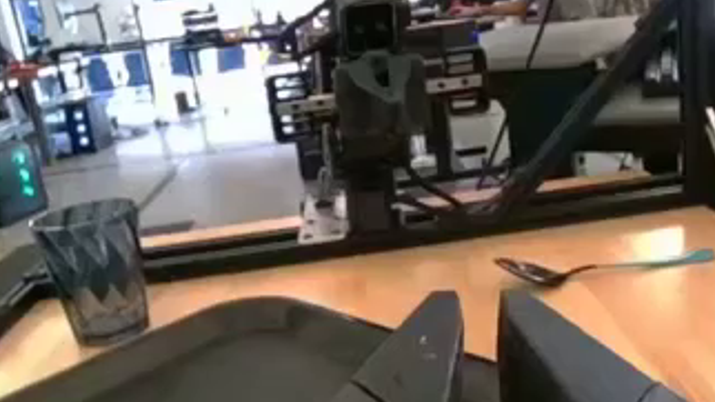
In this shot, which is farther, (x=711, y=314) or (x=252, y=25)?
(x=252, y=25)

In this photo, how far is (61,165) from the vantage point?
232.19 inches

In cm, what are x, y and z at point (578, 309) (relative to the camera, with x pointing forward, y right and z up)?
(57.1, 18.0, -8.8)

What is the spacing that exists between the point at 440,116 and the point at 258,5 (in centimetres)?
536.3

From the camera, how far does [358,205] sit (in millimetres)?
783

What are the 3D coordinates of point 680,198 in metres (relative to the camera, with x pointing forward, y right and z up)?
(0.766, 0.356, 0.003)

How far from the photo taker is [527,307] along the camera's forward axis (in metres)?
0.096

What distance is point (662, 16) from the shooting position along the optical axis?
2.354ft

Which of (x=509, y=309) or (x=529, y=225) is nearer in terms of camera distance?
(x=509, y=309)

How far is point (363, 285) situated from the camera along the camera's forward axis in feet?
2.279

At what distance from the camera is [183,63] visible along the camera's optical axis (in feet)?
19.492

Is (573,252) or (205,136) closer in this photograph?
(573,252)

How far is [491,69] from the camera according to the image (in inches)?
42.14

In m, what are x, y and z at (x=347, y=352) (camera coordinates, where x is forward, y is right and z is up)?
(0.562, -0.007, -0.118)

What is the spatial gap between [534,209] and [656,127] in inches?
10.79

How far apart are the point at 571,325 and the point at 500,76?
100.0 cm

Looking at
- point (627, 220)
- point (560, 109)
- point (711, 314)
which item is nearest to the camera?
point (711, 314)

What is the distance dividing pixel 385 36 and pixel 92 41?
572.2 cm

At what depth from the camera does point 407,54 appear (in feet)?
1.973

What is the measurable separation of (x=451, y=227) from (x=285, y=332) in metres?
0.241

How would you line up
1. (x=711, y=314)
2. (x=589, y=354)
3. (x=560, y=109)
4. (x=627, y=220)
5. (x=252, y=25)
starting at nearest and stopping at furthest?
(x=589, y=354) → (x=711, y=314) → (x=627, y=220) → (x=560, y=109) → (x=252, y=25)

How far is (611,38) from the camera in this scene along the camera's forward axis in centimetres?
117.9

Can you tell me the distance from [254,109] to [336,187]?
5.258 meters
